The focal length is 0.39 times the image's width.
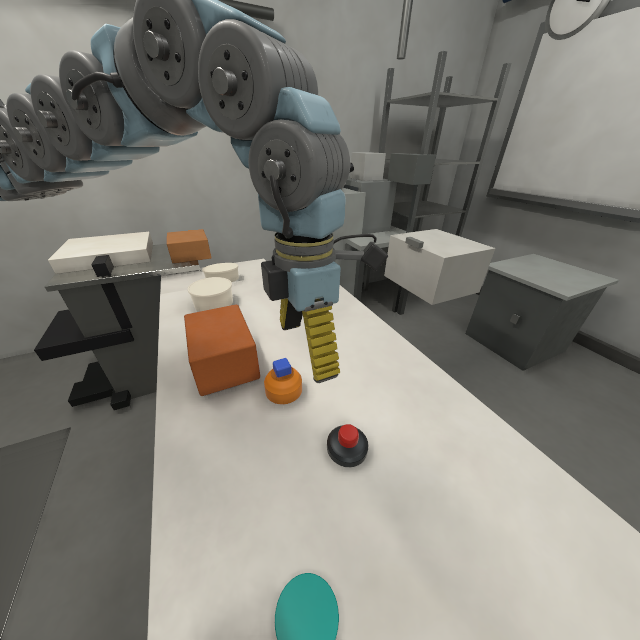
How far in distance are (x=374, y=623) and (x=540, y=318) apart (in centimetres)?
218.4

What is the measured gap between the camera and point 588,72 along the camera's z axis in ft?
6.412

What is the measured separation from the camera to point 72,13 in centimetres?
152.5

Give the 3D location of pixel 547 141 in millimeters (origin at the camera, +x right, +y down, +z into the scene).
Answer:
(1876, -1472, 2251)

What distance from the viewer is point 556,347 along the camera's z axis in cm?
220.6

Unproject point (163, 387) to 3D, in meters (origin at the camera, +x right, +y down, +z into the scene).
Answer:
(-0.471, 0.203, 0.822)

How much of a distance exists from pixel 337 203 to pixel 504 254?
10.915 ft

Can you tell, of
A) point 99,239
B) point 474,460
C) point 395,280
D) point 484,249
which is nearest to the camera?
point 474,460

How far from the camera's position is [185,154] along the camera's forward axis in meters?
2.046

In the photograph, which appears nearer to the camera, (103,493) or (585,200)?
(103,493)

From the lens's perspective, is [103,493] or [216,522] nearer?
[216,522]

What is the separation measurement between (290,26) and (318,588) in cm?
294.4

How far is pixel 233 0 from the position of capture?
1.709 m

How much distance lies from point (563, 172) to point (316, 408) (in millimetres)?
2835

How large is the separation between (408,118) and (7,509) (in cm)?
391.8

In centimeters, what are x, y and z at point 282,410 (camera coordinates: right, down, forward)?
(-10.4, 25.1, 75.7)

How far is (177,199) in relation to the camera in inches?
85.22

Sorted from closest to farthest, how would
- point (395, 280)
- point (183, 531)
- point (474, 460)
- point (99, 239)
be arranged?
point (183, 531) < point (474, 460) < point (395, 280) < point (99, 239)

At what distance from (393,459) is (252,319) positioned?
0.754 m

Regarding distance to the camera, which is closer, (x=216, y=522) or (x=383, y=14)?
(x=216, y=522)

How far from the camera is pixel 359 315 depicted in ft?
3.875

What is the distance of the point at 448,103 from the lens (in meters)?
2.318

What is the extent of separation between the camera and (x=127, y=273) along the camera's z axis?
1.475m
